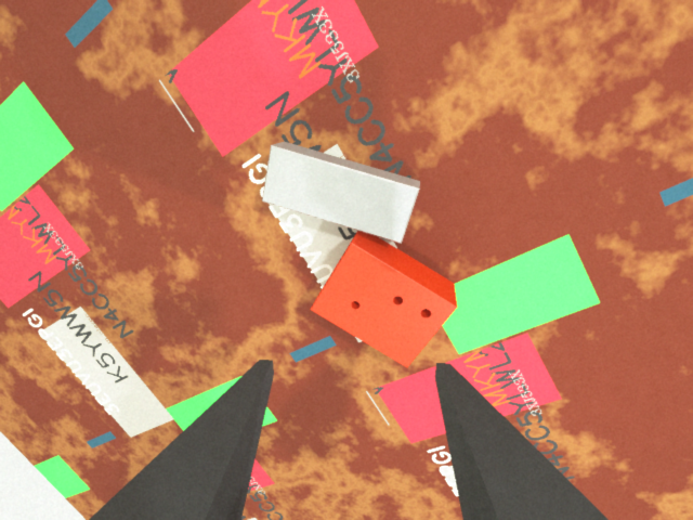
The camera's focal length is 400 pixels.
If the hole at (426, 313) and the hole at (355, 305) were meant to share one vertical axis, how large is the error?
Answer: 39 millimeters
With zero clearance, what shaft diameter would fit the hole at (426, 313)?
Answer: 6 millimeters
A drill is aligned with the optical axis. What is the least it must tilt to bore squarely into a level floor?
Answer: 24 degrees
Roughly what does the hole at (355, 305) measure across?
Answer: 5 millimeters
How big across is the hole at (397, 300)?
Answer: 6 millimeters
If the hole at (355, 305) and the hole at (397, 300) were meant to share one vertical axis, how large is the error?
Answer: 24 millimeters
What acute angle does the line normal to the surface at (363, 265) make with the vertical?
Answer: 0 degrees
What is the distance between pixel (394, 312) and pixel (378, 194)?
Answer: 66 millimeters
